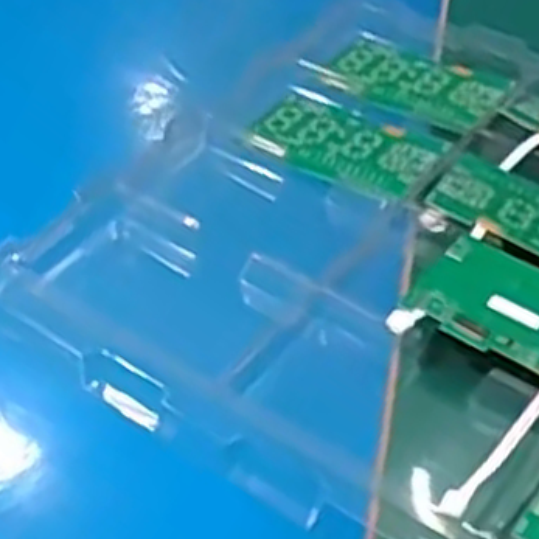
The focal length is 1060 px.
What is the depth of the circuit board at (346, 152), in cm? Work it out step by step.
Edge pixels: (260, 118), (422, 175)
True size ≈ 12.1 cm
Size in the image = √((422 − 260)² + (175 − 118)²) = 172 px
Distance from the camera = focal length × true size ÷ size in the image = 1060 × 12.1 ÷ 172 = 74.6 cm
